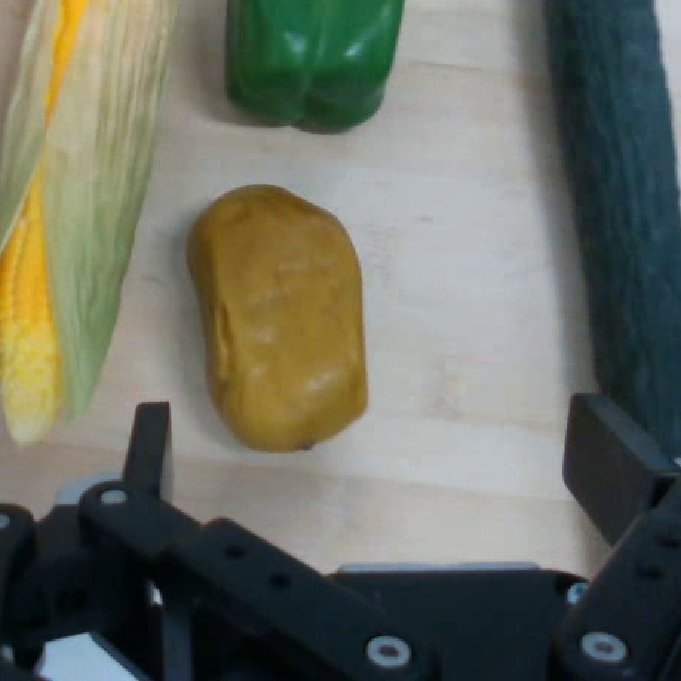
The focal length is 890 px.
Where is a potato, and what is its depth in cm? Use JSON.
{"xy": [282, 315], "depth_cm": 28.4}
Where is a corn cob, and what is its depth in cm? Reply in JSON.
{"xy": [66, 175], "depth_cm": 29.6}
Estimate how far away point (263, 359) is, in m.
0.281
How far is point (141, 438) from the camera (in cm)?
16.2
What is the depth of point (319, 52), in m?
0.307
